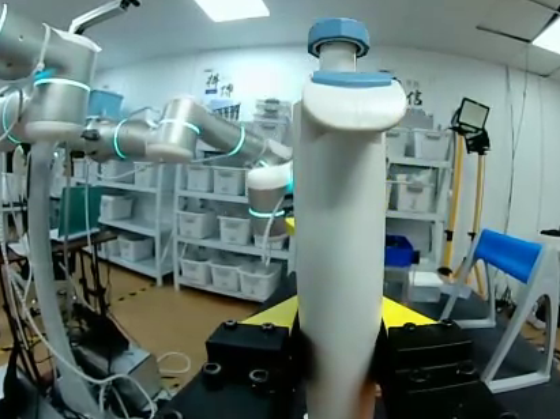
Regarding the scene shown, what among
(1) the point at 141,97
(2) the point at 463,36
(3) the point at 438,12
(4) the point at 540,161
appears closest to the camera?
(3) the point at 438,12

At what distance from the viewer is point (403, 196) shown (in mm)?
2023

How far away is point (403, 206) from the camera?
203.9 cm

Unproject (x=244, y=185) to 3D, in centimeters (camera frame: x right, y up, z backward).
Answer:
(-30.5, 20.0, -244.2)

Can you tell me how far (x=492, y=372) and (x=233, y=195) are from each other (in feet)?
7.53

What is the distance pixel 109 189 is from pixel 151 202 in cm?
74.9

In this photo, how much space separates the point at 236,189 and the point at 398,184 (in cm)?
132.9

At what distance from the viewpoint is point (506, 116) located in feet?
7.01

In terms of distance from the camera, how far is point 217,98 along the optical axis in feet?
9.90

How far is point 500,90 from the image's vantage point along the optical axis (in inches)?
83.87

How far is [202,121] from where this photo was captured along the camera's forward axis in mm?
786

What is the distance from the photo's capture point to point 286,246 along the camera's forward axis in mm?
2476

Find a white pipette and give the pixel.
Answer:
(344,245)

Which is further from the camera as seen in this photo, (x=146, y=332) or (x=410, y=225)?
(x=410, y=225)

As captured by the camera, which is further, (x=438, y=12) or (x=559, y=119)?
(x=559, y=119)

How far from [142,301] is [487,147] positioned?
3.19m

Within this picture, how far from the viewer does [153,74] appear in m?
3.29

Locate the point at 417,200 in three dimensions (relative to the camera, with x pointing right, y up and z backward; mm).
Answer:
(1030, 62, -1993)
